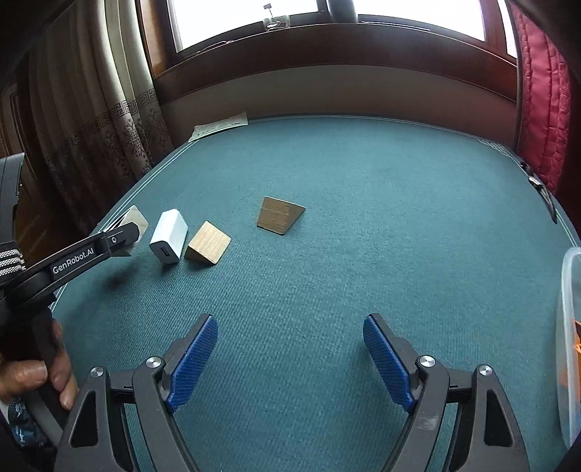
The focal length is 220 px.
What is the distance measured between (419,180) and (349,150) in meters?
0.11

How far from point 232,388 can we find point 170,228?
0.459 ft

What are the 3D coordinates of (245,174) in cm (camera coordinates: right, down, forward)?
(-6.0, -10.3, 26.9)

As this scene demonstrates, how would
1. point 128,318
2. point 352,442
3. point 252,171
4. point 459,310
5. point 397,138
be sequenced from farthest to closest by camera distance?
point 397,138 > point 252,171 > point 128,318 > point 459,310 > point 352,442

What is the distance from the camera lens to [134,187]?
0.33 metres

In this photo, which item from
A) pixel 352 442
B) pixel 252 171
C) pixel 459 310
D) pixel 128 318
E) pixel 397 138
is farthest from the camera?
pixel 397 138

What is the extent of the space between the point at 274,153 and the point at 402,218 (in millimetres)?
206

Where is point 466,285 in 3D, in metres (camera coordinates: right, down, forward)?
(0.129, 0.022, 0.127)

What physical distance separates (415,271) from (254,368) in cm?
12.6

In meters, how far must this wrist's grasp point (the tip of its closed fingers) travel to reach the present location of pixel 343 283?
0.04

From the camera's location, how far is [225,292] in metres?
0.16

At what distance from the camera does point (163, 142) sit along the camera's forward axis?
0.59 m

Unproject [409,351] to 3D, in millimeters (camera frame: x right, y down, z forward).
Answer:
(48, 40, 76)

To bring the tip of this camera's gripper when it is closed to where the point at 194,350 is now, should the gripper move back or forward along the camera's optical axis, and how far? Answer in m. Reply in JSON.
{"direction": "back", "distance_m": 0.045}

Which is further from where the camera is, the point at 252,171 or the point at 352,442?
the point at 252,171

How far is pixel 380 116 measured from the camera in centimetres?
38.6

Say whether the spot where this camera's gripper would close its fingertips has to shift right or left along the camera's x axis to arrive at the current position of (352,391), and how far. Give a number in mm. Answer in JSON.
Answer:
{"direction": "right", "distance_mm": 32}

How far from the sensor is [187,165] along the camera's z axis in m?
0.34

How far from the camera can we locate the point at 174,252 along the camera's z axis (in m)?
0.17

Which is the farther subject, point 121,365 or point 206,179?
point 206,179

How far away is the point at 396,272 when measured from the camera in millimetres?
146

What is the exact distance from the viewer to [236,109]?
1.652ft

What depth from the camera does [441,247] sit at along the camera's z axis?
0.15 meters

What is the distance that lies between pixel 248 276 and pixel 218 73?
0.60m

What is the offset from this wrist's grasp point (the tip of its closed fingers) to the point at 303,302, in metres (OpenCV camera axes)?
(0.006, -0.006, 0.014)

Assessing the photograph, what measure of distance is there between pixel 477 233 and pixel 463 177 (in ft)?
0.37

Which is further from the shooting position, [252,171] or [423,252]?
[252,171]
